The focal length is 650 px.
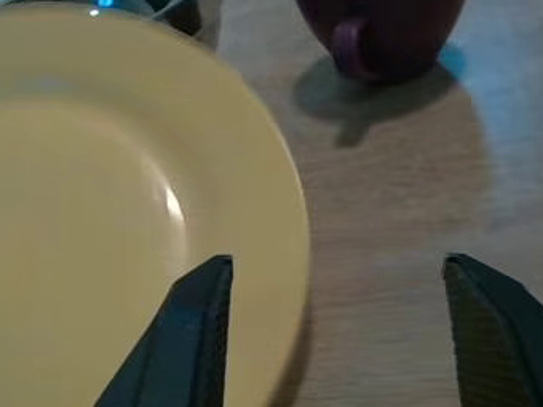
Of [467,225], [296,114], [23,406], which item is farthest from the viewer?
[296,114]

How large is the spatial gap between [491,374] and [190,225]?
12.7cm

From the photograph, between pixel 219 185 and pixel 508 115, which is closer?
pixel 219 185

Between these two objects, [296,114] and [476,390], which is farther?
[296,114]

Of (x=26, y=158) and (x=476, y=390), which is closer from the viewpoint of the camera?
(x=476, y=390)

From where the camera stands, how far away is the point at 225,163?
206 mm

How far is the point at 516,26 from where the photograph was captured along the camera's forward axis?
38.3cm

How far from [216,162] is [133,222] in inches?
1.27

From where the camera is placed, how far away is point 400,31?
0.33 metres

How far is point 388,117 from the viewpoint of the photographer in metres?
0.35

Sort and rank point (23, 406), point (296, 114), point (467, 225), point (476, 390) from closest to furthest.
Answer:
point (476, 390) < point (23, 406) < point (467, 225) < point (296, 114)

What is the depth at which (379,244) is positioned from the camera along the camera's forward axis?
0.876 ft

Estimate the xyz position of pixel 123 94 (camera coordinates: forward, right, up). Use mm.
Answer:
(220, -51, 37)

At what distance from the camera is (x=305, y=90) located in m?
0.40

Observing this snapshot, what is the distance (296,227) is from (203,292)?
101 mm

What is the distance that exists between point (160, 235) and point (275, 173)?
40mm

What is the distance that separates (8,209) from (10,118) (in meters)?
0.04

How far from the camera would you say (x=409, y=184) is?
0.972 ft

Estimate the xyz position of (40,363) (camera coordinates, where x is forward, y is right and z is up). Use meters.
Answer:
(0.181, -0.065, -0.045)

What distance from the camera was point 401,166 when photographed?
309 mm

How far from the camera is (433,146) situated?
0.32 metres

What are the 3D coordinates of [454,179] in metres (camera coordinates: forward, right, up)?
(0.291, 0.082, 0.011)

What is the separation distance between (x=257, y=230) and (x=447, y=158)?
0.14 meters
